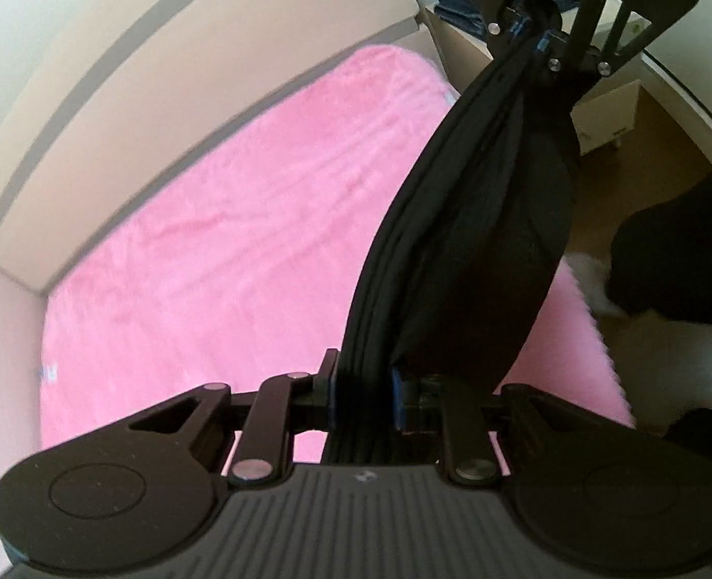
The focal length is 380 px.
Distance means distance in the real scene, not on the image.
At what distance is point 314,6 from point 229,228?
1.555 ft

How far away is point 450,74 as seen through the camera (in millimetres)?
796

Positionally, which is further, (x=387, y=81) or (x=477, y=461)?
(x=387, y=81)

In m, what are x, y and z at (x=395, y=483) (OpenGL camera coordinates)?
(0.007, -0.034, -0.062)

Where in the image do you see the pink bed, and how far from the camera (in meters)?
(208, 247), 0.701 meters

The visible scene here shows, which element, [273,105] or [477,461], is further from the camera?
[273,105]

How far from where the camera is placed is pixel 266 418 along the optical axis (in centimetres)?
8.4

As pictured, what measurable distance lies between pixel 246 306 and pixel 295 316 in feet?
0.333

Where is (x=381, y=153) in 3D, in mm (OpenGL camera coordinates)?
(41, 219, -591)

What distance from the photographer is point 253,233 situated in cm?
65.7

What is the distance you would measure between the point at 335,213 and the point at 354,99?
0.841ft

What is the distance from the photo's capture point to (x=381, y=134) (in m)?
0.605

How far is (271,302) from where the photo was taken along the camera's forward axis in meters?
0.587

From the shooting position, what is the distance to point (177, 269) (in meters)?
0.726

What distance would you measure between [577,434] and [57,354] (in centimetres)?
130.8

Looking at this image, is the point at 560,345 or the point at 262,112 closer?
the point at 560,345

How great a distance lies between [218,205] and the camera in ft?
2.397

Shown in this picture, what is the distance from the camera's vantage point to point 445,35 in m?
0.676
